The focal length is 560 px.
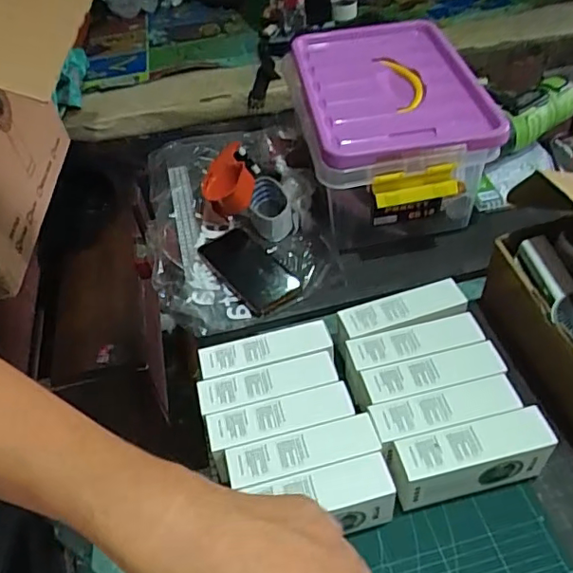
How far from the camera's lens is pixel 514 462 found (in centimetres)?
52.0

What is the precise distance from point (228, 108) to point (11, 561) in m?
1.165

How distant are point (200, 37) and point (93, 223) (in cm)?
73.4

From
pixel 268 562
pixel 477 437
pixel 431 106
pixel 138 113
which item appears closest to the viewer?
pixel 268 562

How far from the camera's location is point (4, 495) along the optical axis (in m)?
0.298

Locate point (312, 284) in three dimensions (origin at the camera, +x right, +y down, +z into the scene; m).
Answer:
(0.036, -0.003, 0.766)

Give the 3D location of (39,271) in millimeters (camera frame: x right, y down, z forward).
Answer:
(-666, -40, 1500)

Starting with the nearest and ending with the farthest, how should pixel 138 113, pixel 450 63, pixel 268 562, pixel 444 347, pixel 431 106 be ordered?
pixel 268 562
pixel 444 347
pixel 431 106
pixel 450 63
pixel 138 113

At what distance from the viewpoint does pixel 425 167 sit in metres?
0.701

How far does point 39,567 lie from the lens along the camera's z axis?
1.068 m

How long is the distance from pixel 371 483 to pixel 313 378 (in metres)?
0.124

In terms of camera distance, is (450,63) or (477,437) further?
(450,63)

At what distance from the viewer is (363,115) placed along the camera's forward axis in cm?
75.0

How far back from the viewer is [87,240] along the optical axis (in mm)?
1514

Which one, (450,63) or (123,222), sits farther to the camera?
(123,222)

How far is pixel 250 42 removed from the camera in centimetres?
166.1

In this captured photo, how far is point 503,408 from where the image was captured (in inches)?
21.09

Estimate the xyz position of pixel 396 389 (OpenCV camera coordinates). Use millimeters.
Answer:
(111, 104, 562)

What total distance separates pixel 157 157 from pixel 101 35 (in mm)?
1083

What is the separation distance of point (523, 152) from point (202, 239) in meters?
0.533

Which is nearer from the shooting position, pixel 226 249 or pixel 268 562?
pixel 268 562

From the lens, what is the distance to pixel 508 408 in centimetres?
53.5

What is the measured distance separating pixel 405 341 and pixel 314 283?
0.664 feet
